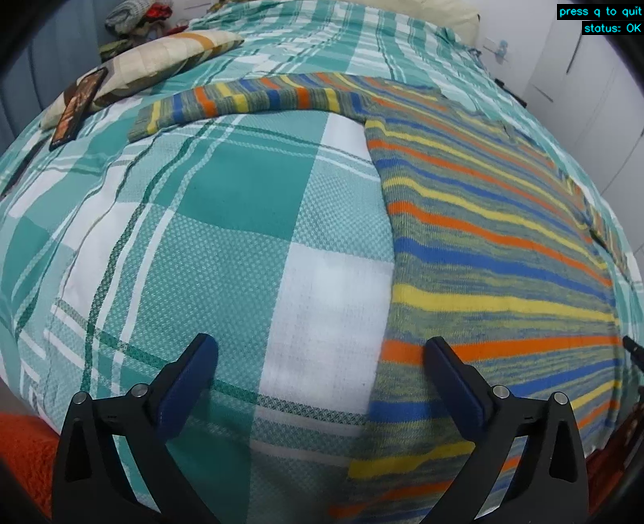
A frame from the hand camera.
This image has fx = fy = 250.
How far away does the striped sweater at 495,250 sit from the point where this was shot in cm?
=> 13.7cm.
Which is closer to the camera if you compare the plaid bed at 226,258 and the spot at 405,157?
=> The plaid bed at 226,258.
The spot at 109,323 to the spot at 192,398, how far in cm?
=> 6.0cm.
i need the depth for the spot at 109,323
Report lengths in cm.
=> 8.4cm.
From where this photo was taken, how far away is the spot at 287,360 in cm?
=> 9.4cm.
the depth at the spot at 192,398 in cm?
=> 7.1cm.
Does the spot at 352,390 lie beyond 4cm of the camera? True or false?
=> True.
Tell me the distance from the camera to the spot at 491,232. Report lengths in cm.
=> 14.5cm.
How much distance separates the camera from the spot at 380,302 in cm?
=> 11.1cm.
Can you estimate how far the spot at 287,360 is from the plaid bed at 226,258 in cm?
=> 5.4cm.
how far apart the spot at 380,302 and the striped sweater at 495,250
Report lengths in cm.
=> 9.8cm.
